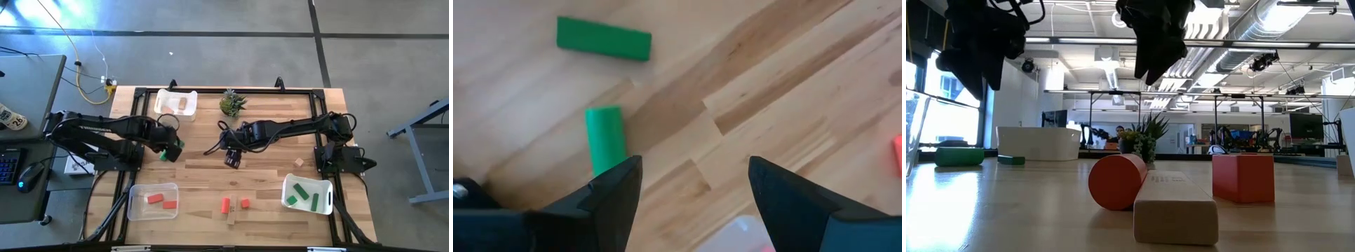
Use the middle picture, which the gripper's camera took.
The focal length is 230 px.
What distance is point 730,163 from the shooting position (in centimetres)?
24.4

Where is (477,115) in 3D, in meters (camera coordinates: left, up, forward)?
(0.168, 0.011, 0.187)

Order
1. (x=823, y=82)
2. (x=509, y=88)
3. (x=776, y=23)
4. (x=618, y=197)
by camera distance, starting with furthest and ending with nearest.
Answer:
1. (x=823, y=82)
2. (x=776, y=23)
3. (x=509, y=88)
4. (x=618, y=197)

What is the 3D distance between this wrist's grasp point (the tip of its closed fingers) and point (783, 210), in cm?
4.2

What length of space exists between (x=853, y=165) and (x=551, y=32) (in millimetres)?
359

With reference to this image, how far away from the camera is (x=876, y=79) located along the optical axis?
26.3cm

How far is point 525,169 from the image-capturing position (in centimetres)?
20.3

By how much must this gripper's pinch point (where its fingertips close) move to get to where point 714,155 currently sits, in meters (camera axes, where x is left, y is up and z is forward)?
(-0.028, -0.009, 0.128)

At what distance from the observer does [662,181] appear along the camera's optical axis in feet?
0.759

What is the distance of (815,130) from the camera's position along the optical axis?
0.846ft

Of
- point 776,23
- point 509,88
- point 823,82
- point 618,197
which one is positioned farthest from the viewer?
point 823,82

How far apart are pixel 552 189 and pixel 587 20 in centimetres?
15.5

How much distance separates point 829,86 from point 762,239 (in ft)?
0.633

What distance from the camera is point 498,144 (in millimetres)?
194

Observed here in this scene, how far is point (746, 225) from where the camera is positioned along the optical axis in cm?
26.1

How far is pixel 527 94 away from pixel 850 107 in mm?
335

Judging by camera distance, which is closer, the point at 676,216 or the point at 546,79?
the point at 546,79

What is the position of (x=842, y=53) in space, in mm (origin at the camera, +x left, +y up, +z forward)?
(-180, 82, 248)

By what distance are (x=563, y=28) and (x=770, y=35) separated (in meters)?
0.190

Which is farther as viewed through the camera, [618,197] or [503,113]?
[503,113]

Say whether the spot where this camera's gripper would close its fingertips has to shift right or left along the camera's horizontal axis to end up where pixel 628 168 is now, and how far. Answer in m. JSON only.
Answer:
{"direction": "left", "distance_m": 0.030}

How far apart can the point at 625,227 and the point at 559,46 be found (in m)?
0.158

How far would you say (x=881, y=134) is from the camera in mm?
279

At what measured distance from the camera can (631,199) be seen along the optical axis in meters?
0.088

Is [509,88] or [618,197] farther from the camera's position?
[509,88]

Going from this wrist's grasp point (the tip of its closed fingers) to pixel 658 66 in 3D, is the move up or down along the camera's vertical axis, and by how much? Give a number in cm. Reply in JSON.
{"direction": "up", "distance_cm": 7.6}

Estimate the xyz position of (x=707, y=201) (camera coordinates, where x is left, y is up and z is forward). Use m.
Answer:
(-0.031, -0.079, 0.246)
